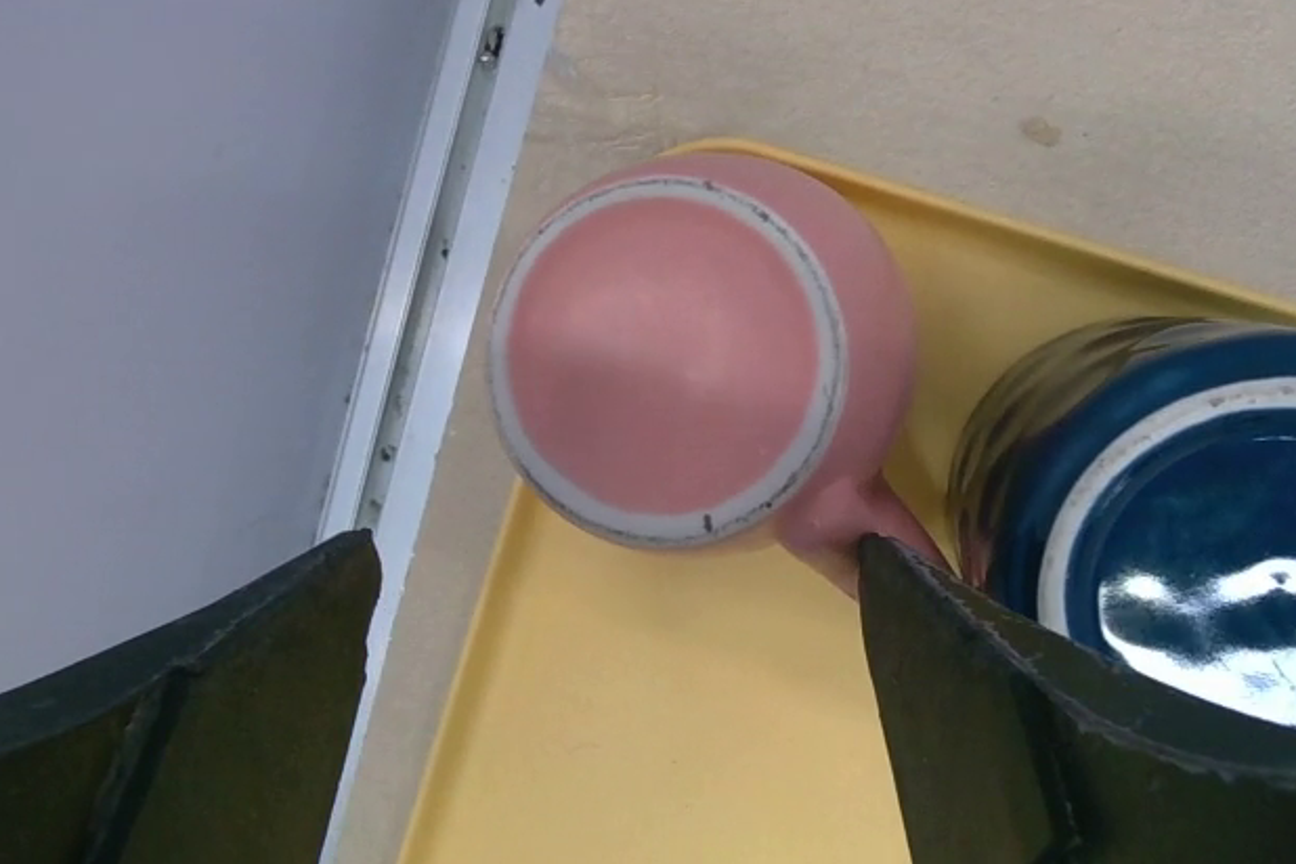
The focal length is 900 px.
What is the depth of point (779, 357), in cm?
13.0
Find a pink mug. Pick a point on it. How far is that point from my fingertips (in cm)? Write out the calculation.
Where the fingertips would meet: pixel (617, 550), depth ≈ 14.8 cm
Pink mug: pixel (676, 359), depth ≈ 13.2 cm
Forward = object depth - fingertip depth = 13.2 - 14.8 = -1.6 cm
Right of the fingertips ≈ 0.9 cm
Down from the fingertips ≈ -3.0 cm
Distance = √(forward² + right² + down²) = √((-1.6)² + 0.9² + (-3.0)²) = 3.5 cm
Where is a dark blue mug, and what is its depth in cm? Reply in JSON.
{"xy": [1294, 563], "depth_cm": 13.5}
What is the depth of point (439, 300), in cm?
28.2
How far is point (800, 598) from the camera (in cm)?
23.7
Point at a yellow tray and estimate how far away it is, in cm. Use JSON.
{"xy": [688, 732], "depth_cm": 24.7}
